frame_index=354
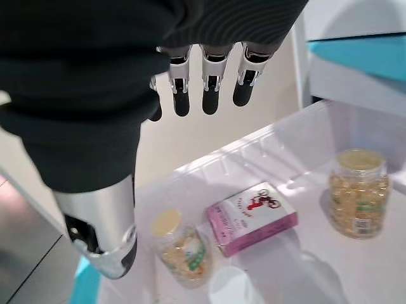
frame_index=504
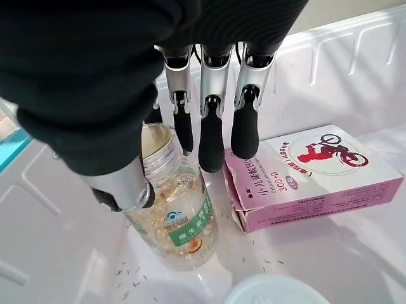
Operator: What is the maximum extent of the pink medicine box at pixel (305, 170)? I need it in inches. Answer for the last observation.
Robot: Around 4.5 in.
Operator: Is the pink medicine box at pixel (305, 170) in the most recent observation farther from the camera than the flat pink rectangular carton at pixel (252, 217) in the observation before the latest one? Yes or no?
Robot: No.
